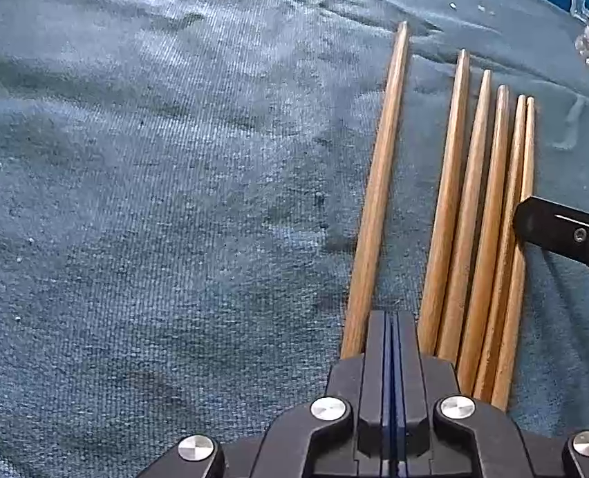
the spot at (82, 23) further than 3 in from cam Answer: Yes.
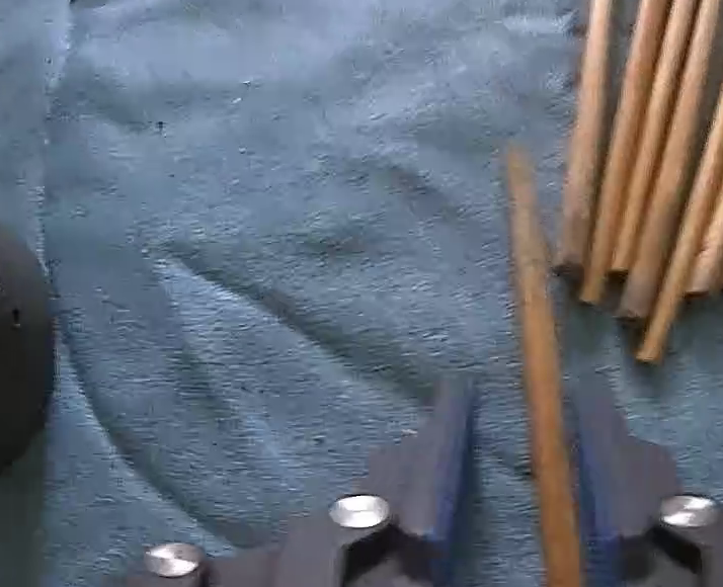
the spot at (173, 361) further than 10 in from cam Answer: No.
